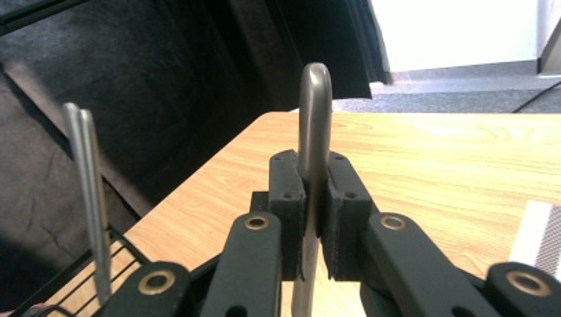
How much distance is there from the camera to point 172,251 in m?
0.410

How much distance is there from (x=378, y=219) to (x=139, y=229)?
50.6 centimetres

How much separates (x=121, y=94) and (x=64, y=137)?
24.5 centimetres

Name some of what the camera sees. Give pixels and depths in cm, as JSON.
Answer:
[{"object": "metal handle", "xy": [314, 131], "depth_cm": 8.4}]

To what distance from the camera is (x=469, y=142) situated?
1.106ft

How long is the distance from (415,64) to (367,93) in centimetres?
56.5

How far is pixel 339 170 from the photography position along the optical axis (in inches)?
3.64

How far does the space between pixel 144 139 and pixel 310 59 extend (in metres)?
0.858

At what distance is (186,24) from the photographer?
1226 mm

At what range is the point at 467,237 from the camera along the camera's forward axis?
0.824 ft

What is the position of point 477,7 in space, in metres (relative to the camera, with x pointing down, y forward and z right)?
(-0.707, 1.391, 0.923)

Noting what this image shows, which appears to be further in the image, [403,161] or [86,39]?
[86,39]

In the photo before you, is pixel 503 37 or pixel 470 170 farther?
pixel 503 37

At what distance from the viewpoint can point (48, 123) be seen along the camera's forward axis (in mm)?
1005

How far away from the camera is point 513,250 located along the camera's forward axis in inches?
8.98

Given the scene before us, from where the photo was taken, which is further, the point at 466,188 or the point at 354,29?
the point at 354,29

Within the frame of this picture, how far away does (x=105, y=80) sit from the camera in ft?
3.549

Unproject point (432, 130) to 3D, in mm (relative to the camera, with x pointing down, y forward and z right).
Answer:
(-36, 382, 194)
